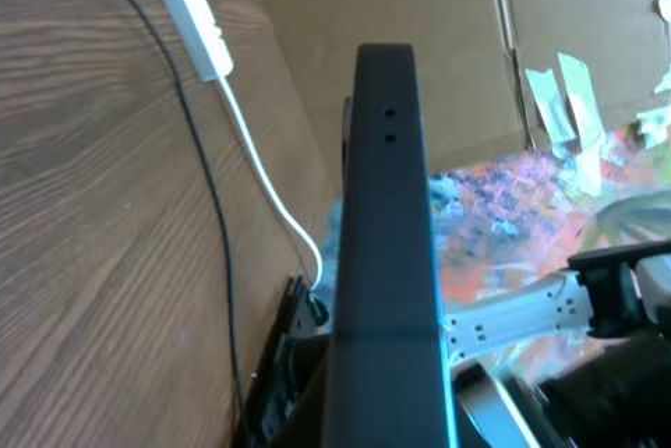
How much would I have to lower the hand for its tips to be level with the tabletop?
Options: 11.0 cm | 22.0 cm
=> 22.0 cm
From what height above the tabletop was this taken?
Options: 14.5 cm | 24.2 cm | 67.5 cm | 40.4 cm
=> 24.2 cm
